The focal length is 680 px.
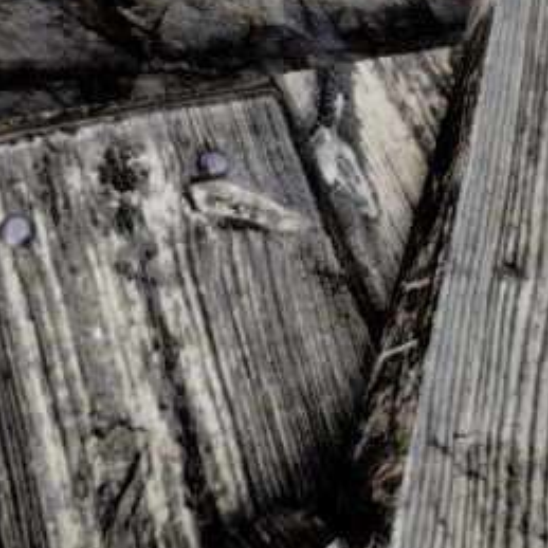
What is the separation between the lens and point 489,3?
1266mm

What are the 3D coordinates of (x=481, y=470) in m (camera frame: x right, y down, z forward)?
(0.28, 0.25, 0.94)

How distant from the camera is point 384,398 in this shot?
39.7 inches

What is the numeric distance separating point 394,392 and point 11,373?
505 millimetres

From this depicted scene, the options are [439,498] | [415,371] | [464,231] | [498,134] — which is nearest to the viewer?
[439,498]

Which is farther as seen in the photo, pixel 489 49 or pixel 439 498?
pixel 489 49

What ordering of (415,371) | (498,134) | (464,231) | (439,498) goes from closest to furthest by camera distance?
(439,498)
(415,371)
(464,231)
(498,134)

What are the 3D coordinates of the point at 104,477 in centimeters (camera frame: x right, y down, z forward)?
(-21, 24, 96)

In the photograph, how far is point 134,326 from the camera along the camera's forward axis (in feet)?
3.29

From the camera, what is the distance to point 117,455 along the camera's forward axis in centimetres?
96

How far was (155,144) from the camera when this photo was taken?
3.50 ft

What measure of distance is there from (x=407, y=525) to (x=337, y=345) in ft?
0.94

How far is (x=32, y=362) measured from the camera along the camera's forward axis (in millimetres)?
956

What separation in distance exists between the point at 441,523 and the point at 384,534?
74 millimetres

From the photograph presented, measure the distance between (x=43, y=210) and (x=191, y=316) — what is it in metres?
0.26

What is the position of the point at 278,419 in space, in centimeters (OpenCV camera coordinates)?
(1, 20, 104)

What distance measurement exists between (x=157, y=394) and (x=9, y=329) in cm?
21

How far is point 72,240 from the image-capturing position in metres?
1.00

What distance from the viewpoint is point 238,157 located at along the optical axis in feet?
3.63

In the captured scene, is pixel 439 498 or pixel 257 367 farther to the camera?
pixel 257 367

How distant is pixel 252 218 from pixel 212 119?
179 millimetres

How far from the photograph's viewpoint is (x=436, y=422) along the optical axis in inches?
36.8
